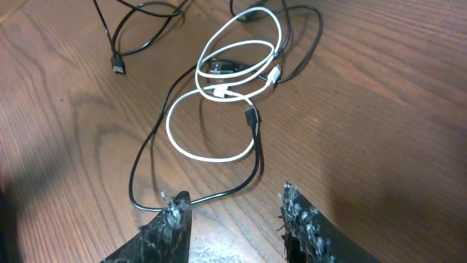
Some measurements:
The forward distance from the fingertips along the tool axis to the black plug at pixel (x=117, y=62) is 0.29 metres.
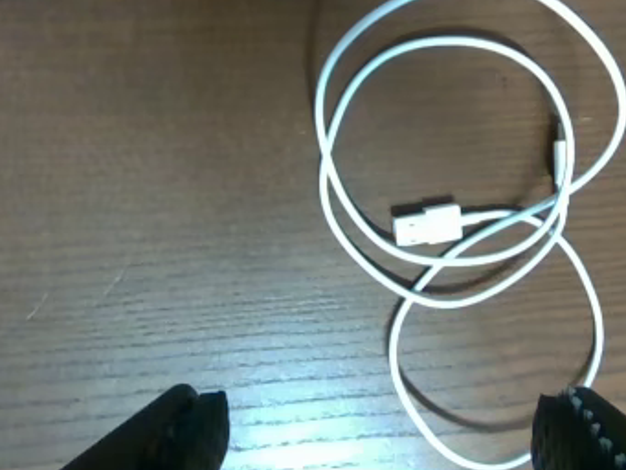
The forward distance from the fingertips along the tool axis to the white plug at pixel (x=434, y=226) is 0.13 metres.
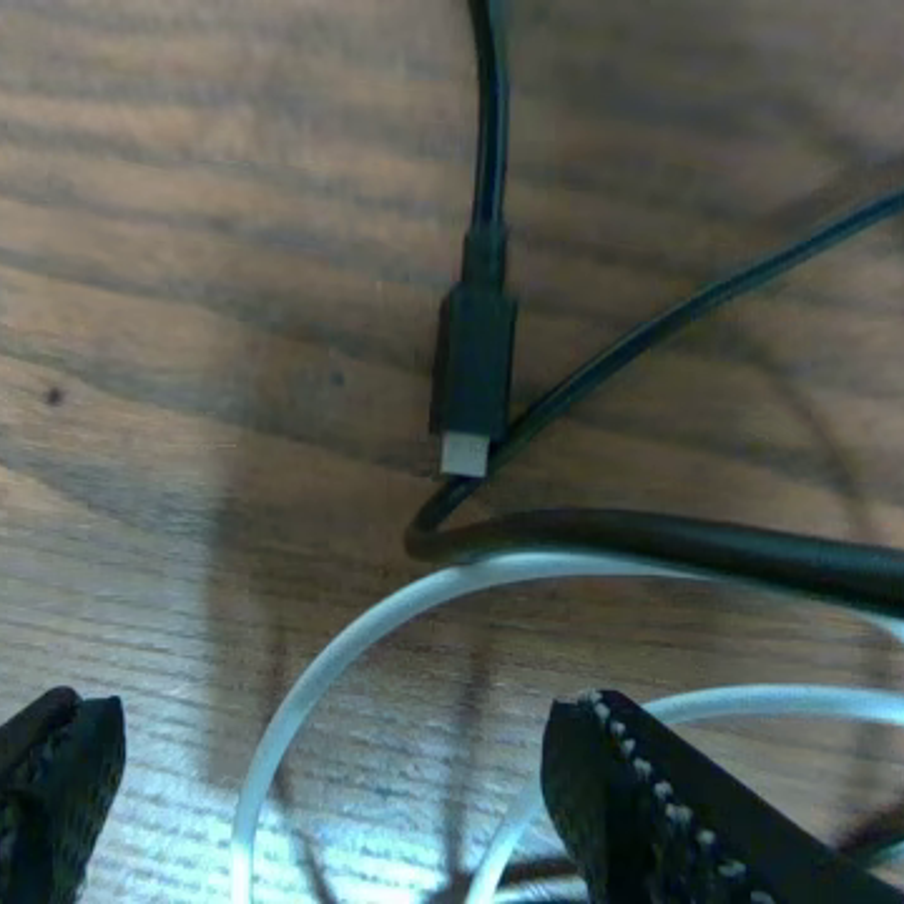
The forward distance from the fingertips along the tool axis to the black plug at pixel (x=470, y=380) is 0.04 metres.
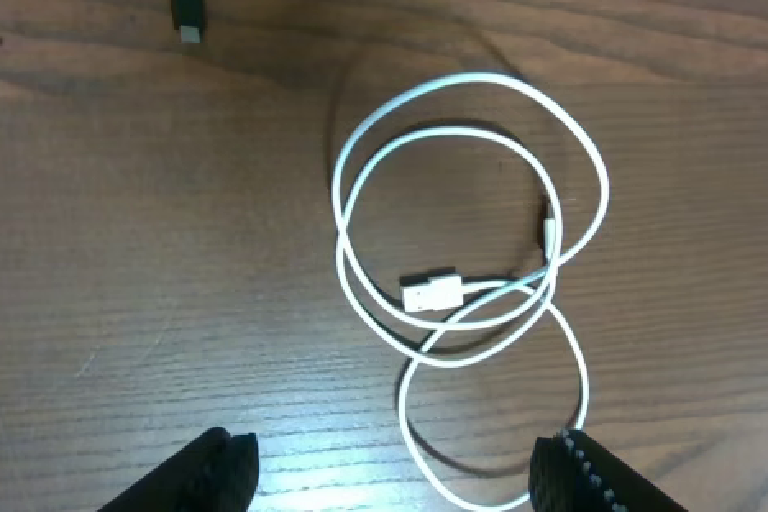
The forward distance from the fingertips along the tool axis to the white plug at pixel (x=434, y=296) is 0.13 metres.
